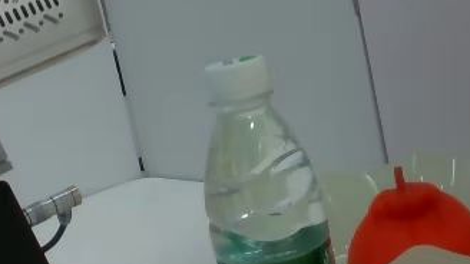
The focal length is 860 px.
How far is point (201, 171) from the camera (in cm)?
96.8
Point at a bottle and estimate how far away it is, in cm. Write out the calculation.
Pixel: (265, 205)
Opposite edges: (214, 248), (327, 225)
Span in the image = √((327 − 214)² + (248 − 225)²) = 115 px
Real span ≈ 5.7 cm
Depth = focal length × real span ÷ span in the image = 860 × 5.7 ÷ 115 = 42.6 cm
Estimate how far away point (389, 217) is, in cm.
51.8
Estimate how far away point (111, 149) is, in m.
1.041
